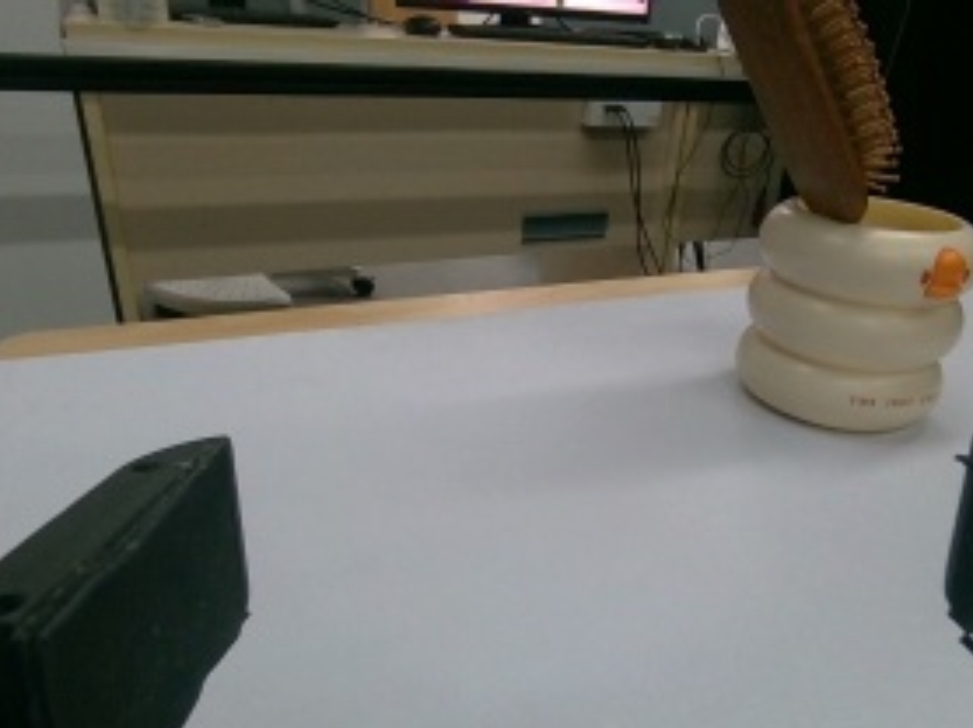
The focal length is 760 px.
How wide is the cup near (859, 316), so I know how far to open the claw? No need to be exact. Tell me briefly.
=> Edge to edge, the cup near (859, 316) spans 4in.
